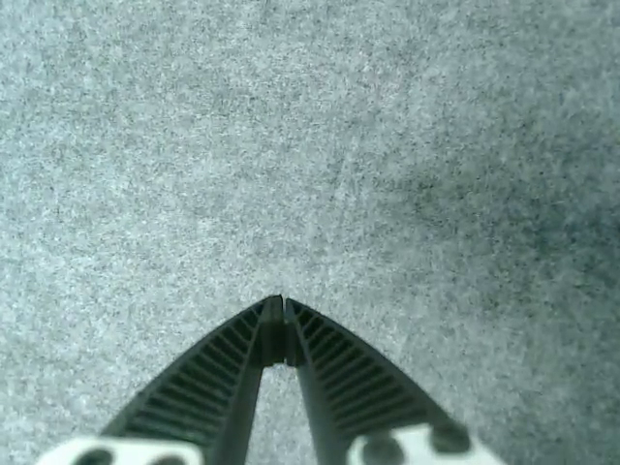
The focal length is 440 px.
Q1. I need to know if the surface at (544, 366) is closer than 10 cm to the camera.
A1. No.

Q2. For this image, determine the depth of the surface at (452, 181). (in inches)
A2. About 8.3 in.

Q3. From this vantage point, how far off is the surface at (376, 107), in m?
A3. About 0.212 m.

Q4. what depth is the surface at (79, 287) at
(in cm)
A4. About 23.4 cm.

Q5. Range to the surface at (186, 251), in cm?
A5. About 22.6 cm.

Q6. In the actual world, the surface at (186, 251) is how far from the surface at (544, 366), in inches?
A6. About 7.3 in.

